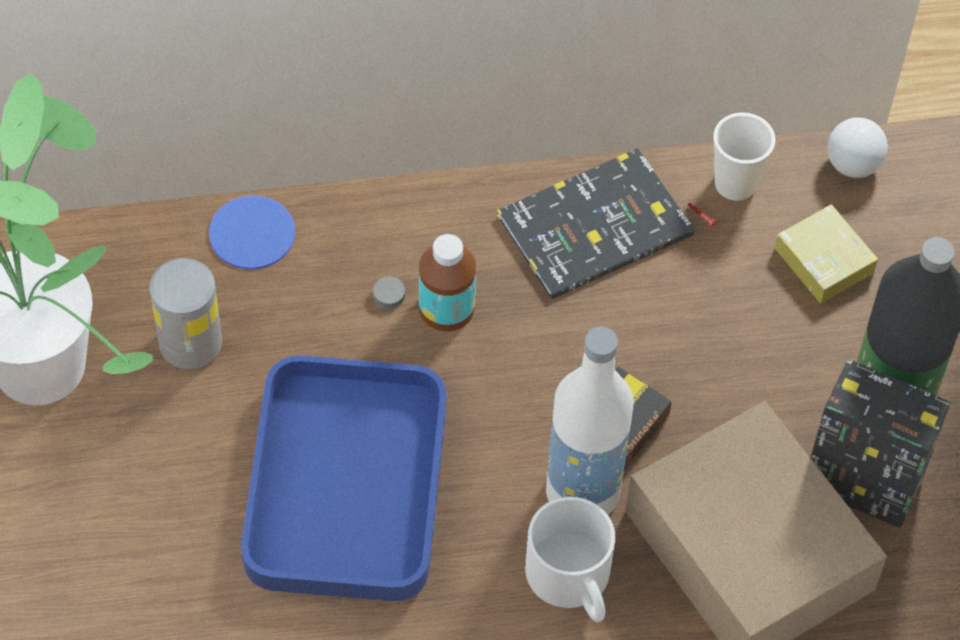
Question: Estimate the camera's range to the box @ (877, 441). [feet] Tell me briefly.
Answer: About 8.2 ft.

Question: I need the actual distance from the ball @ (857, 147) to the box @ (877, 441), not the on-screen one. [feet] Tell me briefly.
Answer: ~1.4 ft

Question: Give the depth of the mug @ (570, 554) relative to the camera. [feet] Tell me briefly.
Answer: 8.5 ft or so.

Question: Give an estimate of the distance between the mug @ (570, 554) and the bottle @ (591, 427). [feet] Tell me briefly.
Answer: Around 0.6 ft, point to point.

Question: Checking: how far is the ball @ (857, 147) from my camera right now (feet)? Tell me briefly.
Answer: Roughly 9.1 ft from the viewpoint.

